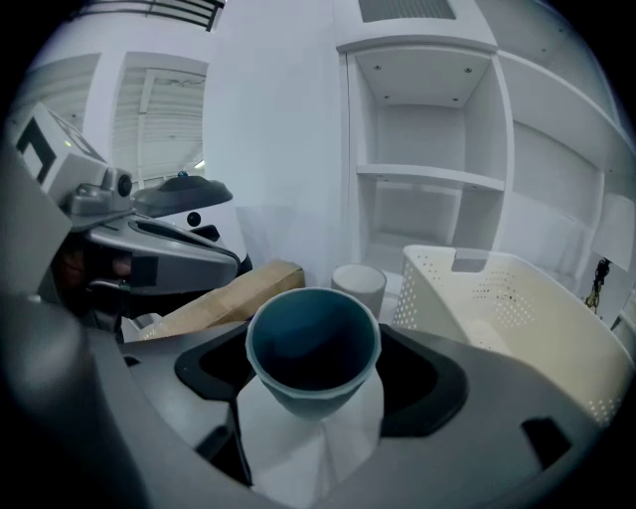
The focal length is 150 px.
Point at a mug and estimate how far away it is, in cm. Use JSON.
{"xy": [357, 284], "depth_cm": 20.1}
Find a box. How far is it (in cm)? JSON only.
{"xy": [230, 297], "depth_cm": 42.8}
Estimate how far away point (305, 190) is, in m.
0.60
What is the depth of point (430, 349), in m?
0.04
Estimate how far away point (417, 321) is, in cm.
12.5
